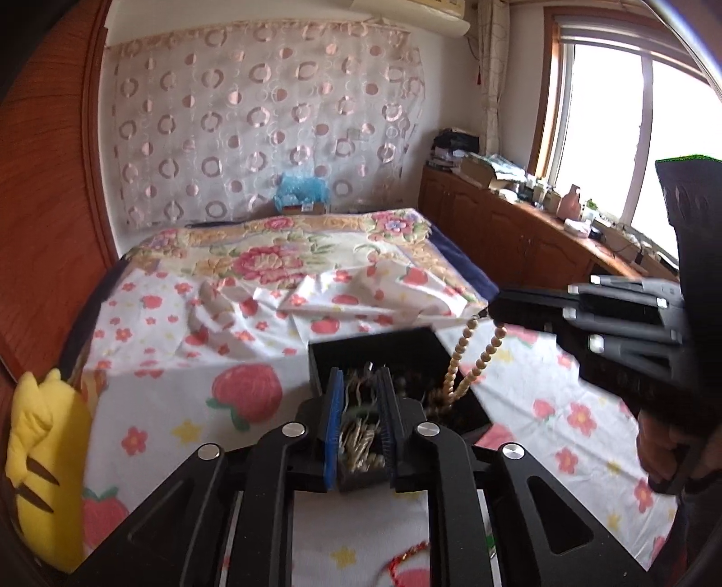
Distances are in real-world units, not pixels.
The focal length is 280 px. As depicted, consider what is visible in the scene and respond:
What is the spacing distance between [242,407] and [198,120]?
6.200 ft

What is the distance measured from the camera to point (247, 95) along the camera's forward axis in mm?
1281

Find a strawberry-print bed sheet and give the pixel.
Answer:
[181, 361]

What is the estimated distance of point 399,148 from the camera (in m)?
1.831

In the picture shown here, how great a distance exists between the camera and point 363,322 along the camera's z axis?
75.4cm

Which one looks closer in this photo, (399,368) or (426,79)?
(399,368)

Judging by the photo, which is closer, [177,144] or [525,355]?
[525,355]

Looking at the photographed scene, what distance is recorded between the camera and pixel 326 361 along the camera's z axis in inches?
10.06

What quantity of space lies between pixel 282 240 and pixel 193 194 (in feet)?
3.445

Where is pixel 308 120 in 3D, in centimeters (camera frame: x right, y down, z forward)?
(-35.4, -126.6, 155.0)

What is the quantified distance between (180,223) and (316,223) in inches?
46.24

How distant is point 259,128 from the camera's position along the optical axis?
4.790ft

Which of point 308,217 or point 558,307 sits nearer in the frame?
point 558,307

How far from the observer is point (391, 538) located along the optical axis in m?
0.160

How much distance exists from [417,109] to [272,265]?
1.674m

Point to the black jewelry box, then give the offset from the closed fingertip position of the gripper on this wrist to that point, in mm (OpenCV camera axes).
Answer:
[406,348], offset (48, 7, 150)

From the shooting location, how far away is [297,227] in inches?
47.70

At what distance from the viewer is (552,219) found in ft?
3.969

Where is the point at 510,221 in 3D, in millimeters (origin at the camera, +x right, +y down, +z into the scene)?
(849, -487, 1360)

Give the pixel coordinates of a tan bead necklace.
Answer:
(465, 357)
